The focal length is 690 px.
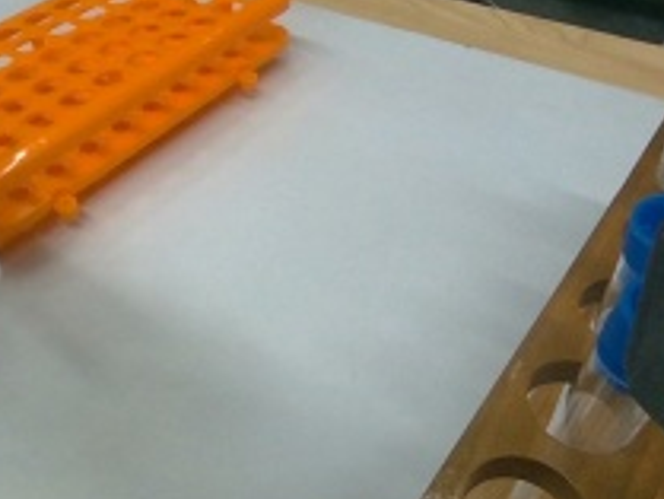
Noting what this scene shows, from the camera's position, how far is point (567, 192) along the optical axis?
34.0cm

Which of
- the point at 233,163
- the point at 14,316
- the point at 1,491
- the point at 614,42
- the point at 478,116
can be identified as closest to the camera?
the point at 1,491

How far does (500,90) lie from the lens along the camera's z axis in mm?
401

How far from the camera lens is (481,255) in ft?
1.017

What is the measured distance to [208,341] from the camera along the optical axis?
27.3cm

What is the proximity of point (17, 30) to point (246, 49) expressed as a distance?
0.436ft

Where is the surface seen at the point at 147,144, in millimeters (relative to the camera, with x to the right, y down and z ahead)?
(-95, -54, 344)

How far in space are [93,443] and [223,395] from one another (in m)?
0.050

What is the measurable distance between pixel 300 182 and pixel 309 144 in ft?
0.105

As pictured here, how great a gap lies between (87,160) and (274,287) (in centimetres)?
11.5

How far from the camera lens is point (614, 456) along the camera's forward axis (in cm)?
15.1

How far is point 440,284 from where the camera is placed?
29.8cm

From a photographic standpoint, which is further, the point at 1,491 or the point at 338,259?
the point at 338,259

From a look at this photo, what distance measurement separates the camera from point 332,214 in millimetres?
327

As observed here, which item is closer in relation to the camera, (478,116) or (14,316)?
(14,316)

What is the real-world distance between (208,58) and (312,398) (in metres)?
0.193

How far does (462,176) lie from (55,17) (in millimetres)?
244

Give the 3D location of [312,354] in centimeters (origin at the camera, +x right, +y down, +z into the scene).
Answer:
(-0.8, 4.0, 27.1)

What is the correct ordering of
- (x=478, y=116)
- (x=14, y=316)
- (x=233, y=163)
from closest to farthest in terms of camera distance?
(x=14, y=316) → (x=233, y=163) → (x=478, y=116)

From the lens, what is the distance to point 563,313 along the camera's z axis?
17.7 centimetres

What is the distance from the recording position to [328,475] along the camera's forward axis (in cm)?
23.7

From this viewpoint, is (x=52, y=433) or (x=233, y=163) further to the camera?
(x=233, y=163)

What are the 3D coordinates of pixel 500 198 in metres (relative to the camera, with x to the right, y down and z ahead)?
(0.076, -0.024, 0.336)
